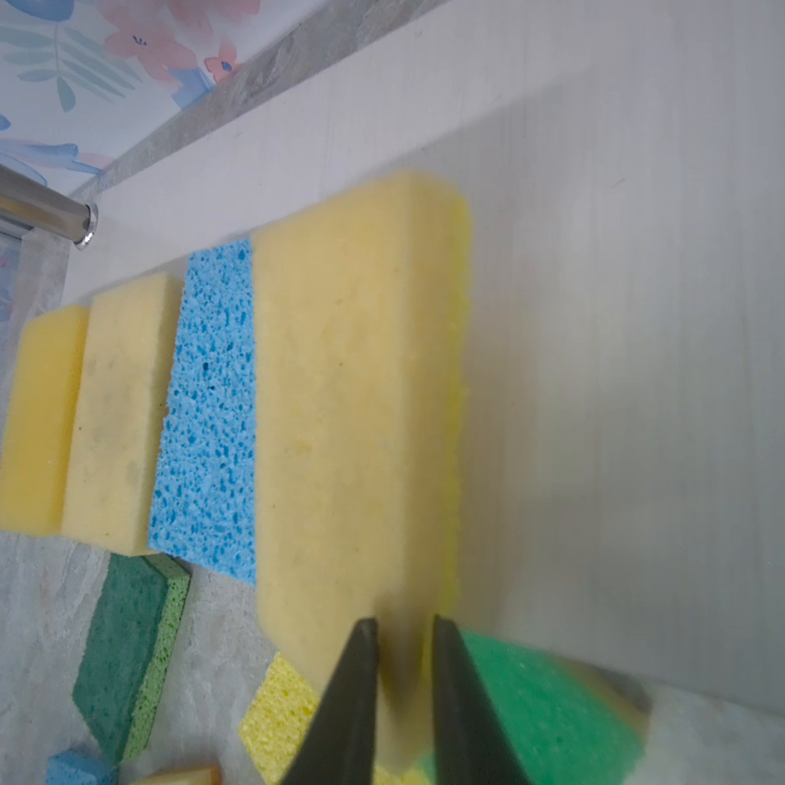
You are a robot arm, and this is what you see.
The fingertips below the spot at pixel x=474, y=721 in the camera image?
No.

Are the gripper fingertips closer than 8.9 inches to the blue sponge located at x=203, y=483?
Yes.

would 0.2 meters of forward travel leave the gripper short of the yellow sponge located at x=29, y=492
No.

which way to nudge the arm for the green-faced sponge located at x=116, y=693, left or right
Left.

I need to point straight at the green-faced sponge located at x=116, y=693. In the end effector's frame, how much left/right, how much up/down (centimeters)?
18.3 centimeters to the left, 20.4 centimeters down.

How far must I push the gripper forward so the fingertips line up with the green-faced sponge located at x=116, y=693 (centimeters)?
11.3 centimeters.

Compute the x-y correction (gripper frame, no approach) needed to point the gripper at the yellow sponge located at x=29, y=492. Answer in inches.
7.5 inches to the left, 2.3 inches down.

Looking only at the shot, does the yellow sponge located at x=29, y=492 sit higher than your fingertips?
Yes.

